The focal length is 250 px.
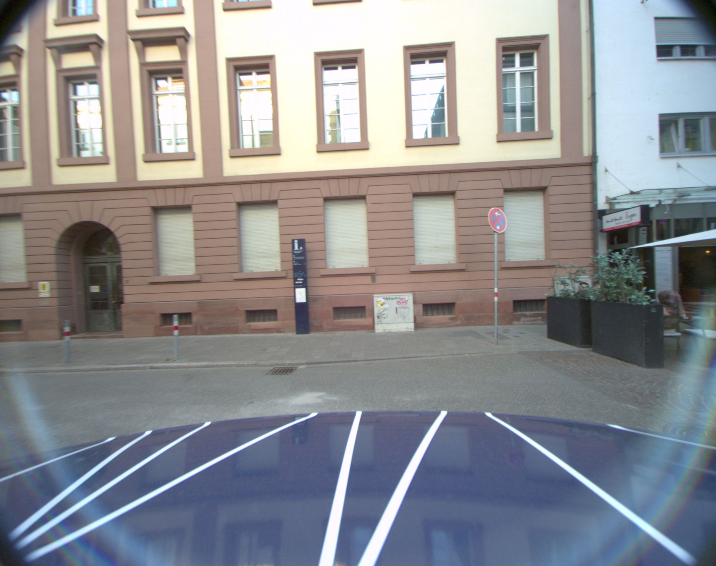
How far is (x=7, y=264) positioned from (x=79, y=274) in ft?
6.53

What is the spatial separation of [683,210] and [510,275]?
5.26 metres

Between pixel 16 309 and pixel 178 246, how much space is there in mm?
5463

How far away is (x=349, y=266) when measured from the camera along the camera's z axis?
7794 millimetres

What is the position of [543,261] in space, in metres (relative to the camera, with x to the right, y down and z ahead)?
(5.58, -0.74, 7.64)

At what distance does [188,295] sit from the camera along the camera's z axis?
7758 mm

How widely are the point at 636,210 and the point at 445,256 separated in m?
5.56

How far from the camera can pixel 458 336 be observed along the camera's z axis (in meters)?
7.06

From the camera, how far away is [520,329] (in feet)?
24.3

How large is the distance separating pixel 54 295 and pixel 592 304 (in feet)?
47.3

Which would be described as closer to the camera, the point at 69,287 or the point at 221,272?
the point at 221,272

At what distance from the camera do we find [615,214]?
23.7 feet

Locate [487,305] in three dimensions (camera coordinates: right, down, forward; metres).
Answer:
(3.80, 0.58, 7.44)

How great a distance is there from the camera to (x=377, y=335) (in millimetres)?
7244

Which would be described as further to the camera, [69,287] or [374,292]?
[69,287]

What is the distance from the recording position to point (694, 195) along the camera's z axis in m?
7.26

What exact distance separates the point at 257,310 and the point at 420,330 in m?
4.94

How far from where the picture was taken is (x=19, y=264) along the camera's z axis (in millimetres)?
8137

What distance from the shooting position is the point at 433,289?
7.52 meters

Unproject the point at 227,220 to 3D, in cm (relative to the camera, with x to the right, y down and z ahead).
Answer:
(-403, -197, 767)

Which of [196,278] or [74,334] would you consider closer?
[196,278]
